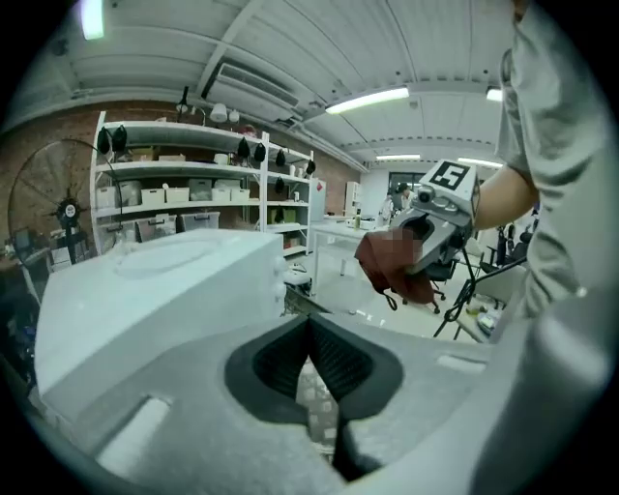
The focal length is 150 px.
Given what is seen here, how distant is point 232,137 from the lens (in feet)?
4.615

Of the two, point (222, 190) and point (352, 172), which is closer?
point (222, 190)

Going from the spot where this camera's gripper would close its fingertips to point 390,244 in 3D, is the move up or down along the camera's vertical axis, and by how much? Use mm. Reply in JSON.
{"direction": "up", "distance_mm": 54}

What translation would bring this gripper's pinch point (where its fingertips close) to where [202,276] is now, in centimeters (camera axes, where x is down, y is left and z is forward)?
(-1.7, 13.3, 3.9)

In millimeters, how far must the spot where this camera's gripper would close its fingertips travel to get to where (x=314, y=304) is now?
418

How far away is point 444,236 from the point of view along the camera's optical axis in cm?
15.5

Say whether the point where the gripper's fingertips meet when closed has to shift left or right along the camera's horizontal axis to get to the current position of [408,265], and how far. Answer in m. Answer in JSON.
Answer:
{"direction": "right", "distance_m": 0.116}

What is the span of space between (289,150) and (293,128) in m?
0.890

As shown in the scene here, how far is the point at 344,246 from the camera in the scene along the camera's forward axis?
155.3 centimetres

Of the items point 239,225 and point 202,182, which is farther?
point 239,225

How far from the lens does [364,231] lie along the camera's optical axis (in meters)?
1.279

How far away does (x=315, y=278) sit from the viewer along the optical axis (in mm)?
1572

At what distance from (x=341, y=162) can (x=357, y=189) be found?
1035 millimetres

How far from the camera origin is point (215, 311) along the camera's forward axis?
0.165m

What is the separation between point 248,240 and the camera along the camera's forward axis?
30.6 centimetres

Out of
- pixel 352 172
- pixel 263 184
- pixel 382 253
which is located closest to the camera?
pixel 382 253

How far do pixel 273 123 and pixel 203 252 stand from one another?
298.9 cm

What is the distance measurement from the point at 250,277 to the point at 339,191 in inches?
184.76

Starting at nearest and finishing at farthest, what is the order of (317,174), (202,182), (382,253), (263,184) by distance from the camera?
1. (382,253)
2. (202,182)
3. (263,184)
4. (317,174)

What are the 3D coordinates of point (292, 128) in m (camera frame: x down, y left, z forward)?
(-2.254, 0.304, 2.365)

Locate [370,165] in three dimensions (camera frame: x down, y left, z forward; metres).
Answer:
(-3.037, -2.391, 4.949)

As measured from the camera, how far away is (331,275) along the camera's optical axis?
213.4 cm

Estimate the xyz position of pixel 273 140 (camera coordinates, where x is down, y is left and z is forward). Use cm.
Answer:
(-197.9, 66.5, 238.6)

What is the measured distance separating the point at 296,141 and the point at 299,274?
9.284ft

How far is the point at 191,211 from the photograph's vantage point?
4.791 ft

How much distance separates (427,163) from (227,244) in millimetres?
6248
